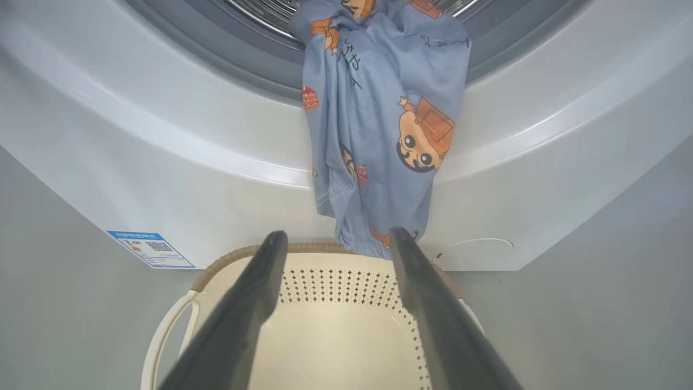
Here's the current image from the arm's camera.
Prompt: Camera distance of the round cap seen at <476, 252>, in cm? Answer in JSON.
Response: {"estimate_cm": 37.2}

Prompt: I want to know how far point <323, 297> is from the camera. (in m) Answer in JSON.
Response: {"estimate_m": 0.410}

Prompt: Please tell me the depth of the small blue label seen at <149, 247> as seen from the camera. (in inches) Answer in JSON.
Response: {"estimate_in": 14.9}

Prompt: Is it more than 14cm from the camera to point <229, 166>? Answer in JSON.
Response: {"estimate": true}

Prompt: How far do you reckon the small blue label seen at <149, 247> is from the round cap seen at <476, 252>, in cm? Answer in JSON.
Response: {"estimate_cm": 46.6}

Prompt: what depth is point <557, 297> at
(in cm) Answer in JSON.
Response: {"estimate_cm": 41.4}

